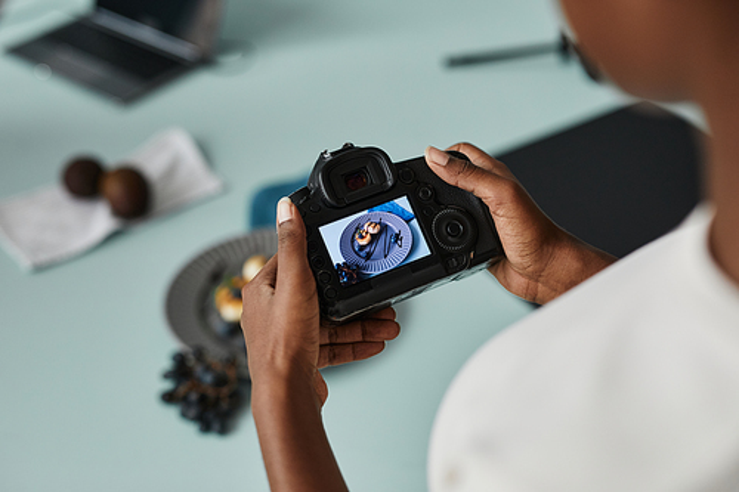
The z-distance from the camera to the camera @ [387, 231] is 0.8 m.
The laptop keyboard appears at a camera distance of 1.5 m.
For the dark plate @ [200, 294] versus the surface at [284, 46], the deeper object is the surface at [284, 46].
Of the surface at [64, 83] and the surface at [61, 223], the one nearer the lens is the surface at [61, 223].
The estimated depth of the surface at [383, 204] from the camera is 0.8 m.
